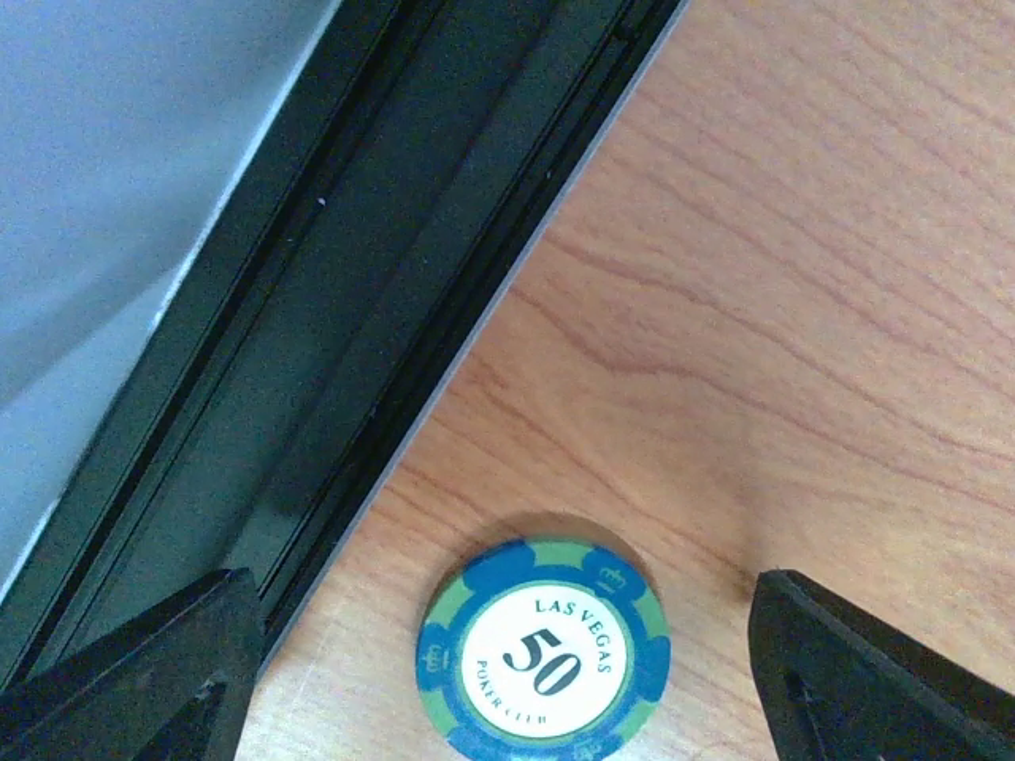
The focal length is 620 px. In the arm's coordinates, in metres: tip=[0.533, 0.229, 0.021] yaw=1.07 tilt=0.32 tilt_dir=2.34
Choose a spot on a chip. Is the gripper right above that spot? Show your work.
Chip: at (544, 642)
Spot straight below the gripper: (506, 606)
Error right in the picture ≈ 0.005 m
Error up in the picture ≈ -0.005 m
Picture right, in the arm's axes = (cos(yaw), sin(yaw)) = (cos(1.07), sin(1.07)) = (0.480, 0.877)
Picture up, in the arm's axes = (-sin(yaw), cos(yaw)) = (-0.877, 0.480)
Move = error right × picture right + error up × picture up = 0.005 × (0.480, 0.877) + (-0.005) × (-0.877, 0.480) = (0.007, 0.002) m
Goal = tip + move = (0.533, 0.229) + (0.007, 0.002) = (0.540, 0.231) m
Length of the move = √(0.007² + 0.002²) = 0.007 m
Lined up (within 0.02 m)? 0.007 < 0.02, so yes
